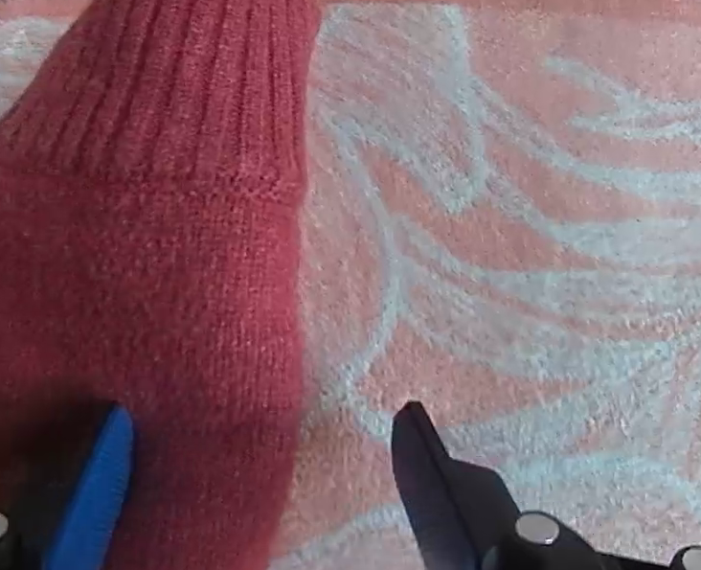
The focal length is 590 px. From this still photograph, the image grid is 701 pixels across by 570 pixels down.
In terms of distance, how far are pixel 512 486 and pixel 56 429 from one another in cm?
10.5

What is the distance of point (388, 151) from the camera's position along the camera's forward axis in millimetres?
152

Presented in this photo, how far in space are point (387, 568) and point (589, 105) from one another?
0.415ft

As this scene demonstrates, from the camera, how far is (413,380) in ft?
0.457

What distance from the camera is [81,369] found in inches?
4.69

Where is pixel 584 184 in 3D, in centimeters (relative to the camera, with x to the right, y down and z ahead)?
(5.9, -2.4, 13.7)

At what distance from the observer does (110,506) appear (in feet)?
0.323

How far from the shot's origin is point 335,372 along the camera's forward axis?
0.144 meters

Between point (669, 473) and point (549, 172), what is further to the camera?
point (549, 172)

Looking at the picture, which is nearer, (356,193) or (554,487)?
(554,487)

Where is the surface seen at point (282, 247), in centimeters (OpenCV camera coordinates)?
(-1.5, -0.8, 13.1)

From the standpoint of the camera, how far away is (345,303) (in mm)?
147

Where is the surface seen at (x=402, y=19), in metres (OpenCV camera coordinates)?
(0.017, -0.076, 0.158)

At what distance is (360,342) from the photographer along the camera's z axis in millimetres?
144

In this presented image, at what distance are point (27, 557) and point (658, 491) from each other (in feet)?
0.426

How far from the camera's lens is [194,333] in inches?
4.75

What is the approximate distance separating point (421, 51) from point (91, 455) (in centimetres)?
13.1

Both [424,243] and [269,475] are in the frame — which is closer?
[269,475]

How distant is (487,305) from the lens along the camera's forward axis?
0.138 metres

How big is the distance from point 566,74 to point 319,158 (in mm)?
72
